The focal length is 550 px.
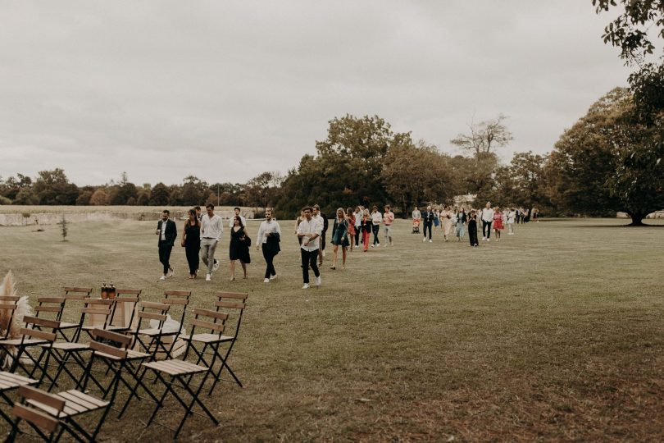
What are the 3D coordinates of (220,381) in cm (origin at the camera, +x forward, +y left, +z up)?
(674, 136, -196)

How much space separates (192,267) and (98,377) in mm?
9302

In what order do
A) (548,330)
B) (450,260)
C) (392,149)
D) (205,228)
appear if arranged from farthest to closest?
(392,149) > (450,260) > (205,228) > (548,330)

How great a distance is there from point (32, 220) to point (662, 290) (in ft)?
229

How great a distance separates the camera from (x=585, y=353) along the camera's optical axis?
301 inches

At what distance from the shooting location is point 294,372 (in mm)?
7070

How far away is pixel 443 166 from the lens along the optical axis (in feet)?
216

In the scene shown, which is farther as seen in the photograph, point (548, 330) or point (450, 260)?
point (450, 260)

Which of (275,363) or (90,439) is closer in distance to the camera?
(90,439)

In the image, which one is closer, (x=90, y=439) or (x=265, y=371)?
(x=90, y=439)

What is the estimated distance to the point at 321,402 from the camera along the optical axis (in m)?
6.01

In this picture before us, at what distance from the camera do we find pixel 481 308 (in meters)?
10.9

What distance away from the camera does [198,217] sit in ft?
56.0

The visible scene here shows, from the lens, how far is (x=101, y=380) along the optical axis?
6875mm

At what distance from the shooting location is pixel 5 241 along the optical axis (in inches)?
1371

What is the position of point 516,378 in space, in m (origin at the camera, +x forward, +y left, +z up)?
(6.70, -2.25, -1.92)

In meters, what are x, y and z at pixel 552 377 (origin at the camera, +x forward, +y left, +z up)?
(6.71, -2.69, -1.91)

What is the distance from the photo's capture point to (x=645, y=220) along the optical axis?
77.8 m

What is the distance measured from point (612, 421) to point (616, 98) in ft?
194

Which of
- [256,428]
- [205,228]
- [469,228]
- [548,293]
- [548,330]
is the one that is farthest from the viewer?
[469,228]

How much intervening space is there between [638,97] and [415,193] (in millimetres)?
58218

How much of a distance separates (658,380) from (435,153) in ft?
220

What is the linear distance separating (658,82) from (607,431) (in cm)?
527
